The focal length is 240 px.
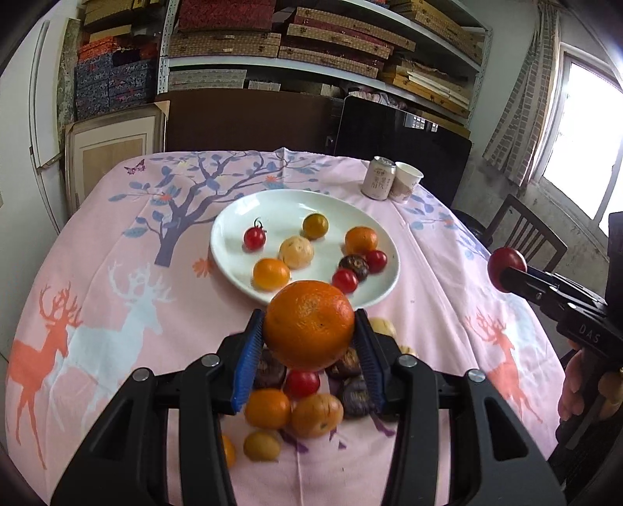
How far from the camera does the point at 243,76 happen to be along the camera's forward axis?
906 millimetres

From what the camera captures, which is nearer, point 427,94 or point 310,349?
point 310,349

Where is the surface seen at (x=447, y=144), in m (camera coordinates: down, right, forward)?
(-0.700, 0.870, 1.196)

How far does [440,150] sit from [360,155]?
0.56 m

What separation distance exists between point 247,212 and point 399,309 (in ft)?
0.85

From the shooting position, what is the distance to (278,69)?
960 mm

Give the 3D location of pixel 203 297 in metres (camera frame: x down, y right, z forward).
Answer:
(0.047, -0.119, 0.252)

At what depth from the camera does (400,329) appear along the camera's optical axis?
270 mm

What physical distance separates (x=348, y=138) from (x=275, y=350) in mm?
1206

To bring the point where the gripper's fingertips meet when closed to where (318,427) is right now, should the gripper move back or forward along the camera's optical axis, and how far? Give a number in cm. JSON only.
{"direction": "forward", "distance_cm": 2.1}

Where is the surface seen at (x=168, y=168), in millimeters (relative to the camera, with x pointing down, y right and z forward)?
(-201, -319, 455)

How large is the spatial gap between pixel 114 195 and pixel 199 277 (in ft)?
0.99

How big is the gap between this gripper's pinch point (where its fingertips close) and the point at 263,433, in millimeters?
111

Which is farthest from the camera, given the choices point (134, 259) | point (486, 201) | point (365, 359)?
point (486, 201)

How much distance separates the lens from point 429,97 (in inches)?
40.92

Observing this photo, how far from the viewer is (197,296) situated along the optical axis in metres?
0.25

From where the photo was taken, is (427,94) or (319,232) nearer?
(319,232)

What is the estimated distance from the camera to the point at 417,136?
3.739 ft

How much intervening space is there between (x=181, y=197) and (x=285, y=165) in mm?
269

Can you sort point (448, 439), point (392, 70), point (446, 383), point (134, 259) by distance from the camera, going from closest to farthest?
point (446, 383) < point (448, 439) < point (134, 259) < point (392, 70)

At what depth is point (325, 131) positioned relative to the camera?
113.0 centimetres

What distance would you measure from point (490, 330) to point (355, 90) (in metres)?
1.32

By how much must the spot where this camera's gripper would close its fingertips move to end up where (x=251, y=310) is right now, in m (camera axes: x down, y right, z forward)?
(0.025, -0.062, 0.123)

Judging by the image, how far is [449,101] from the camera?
1065 mm

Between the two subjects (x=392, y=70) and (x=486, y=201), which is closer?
(x=392, y=70)

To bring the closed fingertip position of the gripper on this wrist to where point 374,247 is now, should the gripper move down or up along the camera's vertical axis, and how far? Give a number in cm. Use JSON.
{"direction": "up", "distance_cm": 4.7}

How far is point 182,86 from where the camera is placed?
83.3 cm
